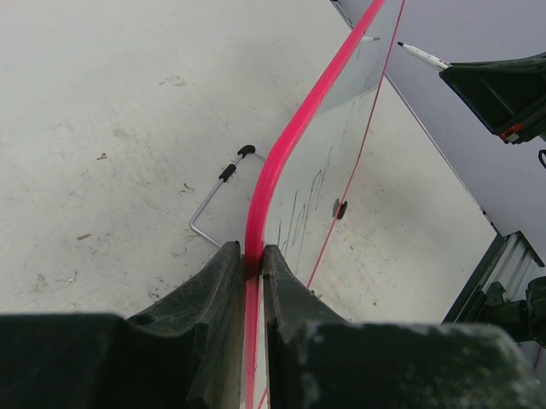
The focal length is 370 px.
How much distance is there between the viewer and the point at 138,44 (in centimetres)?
46.8

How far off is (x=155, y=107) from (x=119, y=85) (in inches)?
1.86

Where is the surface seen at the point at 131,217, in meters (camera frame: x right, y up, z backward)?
(-0.143, -0.013, -0.370)

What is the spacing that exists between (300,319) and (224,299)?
0.069 feet

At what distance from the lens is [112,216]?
0.360m

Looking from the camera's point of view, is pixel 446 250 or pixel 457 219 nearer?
pixel 446 250

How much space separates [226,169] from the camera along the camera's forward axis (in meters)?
0.458

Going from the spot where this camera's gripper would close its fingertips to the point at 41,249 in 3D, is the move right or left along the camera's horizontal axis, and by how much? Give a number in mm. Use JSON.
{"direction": "left", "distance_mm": 194}

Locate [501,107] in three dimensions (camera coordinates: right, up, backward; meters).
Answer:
(0.224, 0.095, -0.365)

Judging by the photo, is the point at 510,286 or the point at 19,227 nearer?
the point at 19,227

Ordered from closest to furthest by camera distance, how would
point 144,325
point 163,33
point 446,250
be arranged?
point 144,325 → point 163,33 → point 446,250

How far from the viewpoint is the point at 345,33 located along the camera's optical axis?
2.575 feet

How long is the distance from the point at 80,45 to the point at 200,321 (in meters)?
0.457

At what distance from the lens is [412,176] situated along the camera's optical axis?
690 mm

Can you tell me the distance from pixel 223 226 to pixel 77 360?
1.294 ft

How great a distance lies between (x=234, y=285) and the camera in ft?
0.343

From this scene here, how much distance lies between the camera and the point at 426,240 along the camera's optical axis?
630 mm

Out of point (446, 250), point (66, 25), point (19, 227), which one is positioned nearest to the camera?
point (19, 227)

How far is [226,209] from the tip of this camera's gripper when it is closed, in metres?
0.290

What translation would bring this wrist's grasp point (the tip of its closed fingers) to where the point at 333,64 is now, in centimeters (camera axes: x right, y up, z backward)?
(3.7, 8.5, -2.5)

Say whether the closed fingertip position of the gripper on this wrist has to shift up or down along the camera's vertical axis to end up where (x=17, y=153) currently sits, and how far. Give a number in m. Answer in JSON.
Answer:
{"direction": "up", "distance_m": 0.066}

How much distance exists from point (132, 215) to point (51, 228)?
0.074 m

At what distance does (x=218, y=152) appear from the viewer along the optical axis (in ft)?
1.524

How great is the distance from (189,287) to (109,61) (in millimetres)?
425

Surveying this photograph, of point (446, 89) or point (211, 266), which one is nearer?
point (211, 266)

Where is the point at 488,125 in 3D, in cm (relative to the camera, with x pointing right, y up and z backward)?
(21.8, 8.0, -37.6)

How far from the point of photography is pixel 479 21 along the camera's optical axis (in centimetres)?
72.7
